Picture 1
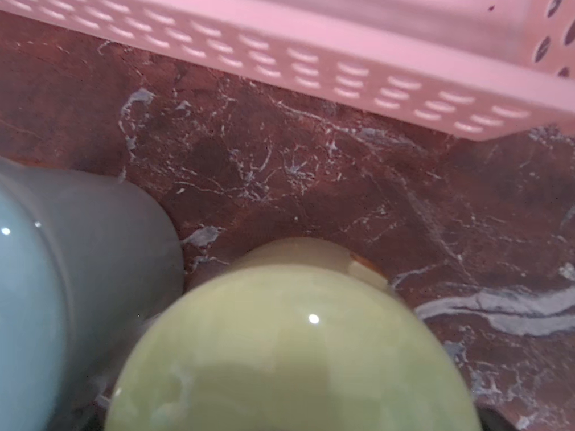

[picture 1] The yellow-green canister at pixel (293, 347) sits 7.1cm from the camera.
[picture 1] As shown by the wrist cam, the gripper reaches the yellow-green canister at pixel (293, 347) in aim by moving up.
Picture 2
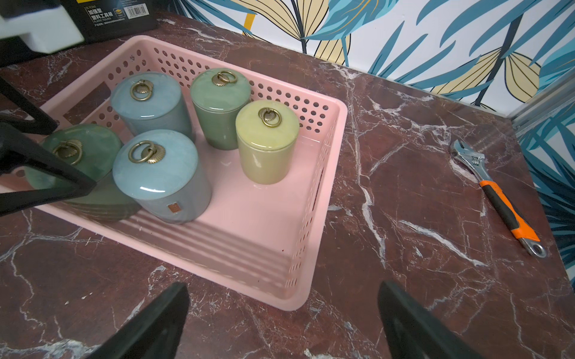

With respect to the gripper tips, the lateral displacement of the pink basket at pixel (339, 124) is 7.4cm to the right.
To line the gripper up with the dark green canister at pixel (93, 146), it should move 19.3cm to the left and 2.3cm up.
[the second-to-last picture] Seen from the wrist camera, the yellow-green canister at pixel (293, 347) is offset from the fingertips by 0.2cm to the right.
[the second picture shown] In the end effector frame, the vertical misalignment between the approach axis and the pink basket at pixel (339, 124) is 2.6cm up.
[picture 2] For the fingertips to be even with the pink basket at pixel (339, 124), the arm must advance 21.0cm.
